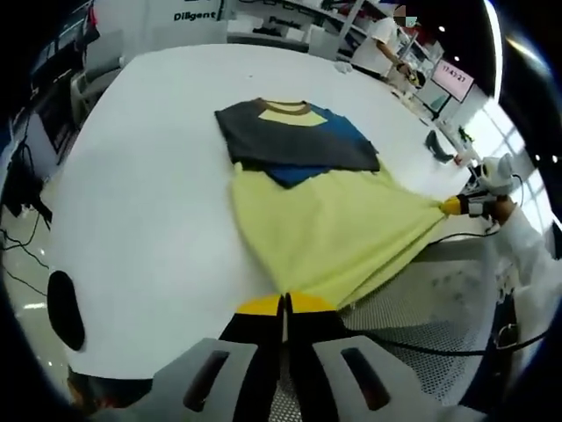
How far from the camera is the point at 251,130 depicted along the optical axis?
297 mm

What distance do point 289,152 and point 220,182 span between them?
12.3 centimetres

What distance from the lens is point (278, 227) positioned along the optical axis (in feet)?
0.748

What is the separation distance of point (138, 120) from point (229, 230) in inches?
12.06

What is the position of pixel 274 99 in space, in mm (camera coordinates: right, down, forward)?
(-26, -268, 393)

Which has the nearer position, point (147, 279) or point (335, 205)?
point (147, 279)

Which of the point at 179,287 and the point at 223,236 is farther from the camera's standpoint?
the point at 223,236

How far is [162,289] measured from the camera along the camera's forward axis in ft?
0.501

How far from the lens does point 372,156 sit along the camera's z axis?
0.362 metres

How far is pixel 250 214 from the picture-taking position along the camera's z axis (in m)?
0.227

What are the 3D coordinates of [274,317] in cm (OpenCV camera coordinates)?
(-0.5, 5.2, 8.0)

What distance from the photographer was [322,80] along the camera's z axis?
60.1 cm

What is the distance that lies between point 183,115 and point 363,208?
36.6cm

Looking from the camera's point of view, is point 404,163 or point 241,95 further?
point 404,163

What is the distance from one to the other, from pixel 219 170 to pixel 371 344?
0.255m

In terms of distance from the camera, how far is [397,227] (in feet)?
0.769

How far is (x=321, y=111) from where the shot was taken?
423 mm
